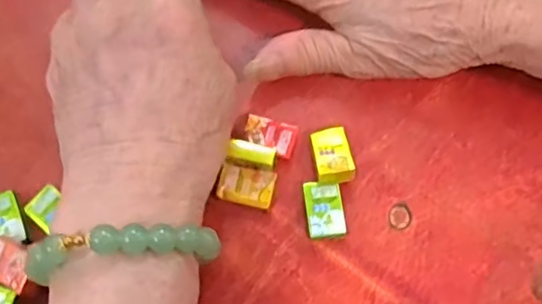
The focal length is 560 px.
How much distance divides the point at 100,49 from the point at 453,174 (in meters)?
0.17

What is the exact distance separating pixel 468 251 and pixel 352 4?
0.12 metres

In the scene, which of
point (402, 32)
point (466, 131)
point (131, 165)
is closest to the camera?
point (131, 165)

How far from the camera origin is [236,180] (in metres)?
0.26

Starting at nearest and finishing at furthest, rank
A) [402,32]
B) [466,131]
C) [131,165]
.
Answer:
[131,165], [402,32], [466,131]

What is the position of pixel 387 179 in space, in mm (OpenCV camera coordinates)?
(55, 13, 265)

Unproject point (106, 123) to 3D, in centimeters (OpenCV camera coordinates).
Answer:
(-6.2, -1.1, 21.1)

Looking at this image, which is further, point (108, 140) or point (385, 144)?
point (385, 144)

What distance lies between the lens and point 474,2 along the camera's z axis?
0.24 metres

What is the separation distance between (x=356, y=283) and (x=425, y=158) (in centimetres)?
6.8

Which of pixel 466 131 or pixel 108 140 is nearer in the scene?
pixel 108 140

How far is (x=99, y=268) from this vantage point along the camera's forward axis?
0.19m

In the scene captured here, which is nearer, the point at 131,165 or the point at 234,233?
the point at 131,165

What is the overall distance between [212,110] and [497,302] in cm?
15.1

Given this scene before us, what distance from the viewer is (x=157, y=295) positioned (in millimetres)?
185

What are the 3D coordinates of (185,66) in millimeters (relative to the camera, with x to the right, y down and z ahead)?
(-33, -33, 216)

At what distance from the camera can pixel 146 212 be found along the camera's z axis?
0.642 feet

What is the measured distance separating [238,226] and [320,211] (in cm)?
3.9

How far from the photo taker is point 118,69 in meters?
0.21

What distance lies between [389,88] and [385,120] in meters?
0.02

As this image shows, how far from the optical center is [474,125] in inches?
10.72

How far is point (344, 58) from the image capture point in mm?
261

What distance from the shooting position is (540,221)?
258 mm
